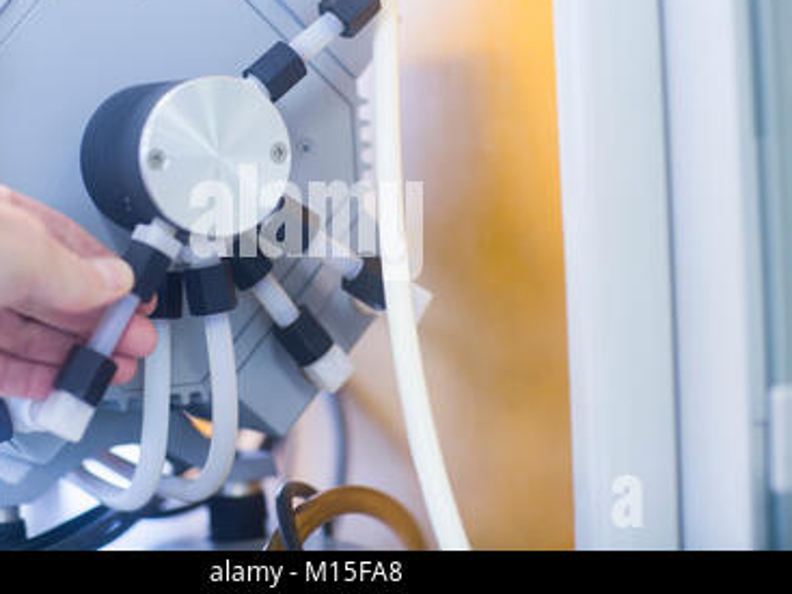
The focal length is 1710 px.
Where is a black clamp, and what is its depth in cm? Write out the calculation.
Pixel: (85, 374)
Edge pixels: (55, 383), (115, 368)
Size in the image = √((115 - 55)² + (383 - 368)²) = 62 px
Physical size ≈ 2.4 cm
Depth = focal length × physical size / size in the image = 1710 × 2.4 / 62 = 66.2 cm
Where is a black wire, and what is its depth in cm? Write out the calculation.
Pixel: (100, 528)
Edge pixels: (18, 549), (203, 504)
Size in the image = √((203 - 18)² + (549 - 504)²) = 190 px
Physical size ≈ 9.6 cm
Depth = focal length × physical size / size in the image = 1710 × 9.6 / 190 = 86.4 cm
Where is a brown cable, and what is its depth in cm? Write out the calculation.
Pixel: (354, 506)
Edge pixels: (275, 532), (413, 517)
Size in the image = √((413 - 275)² + (532 - 517)²) = 139 px
Physical size ≈ 6.4 cm
Depth = focal length × physical size / size in the image = 1710 × 6.4 / 139 = 78.7 cm
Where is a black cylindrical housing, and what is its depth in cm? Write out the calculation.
Pixel: (119, 156)
Edge pixels: (115, 223), (128, 89)
Size in the image = √((128 - 115)² + (223 - 89)²) = 135 px
Physical size ≈ 5.3 cm
Depth = focal length × physical size / size in the image = 1710 × 5.3 / 135 = 67.1 cm
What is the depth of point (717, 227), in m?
0.625
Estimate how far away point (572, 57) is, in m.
0.644
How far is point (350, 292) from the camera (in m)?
0.737
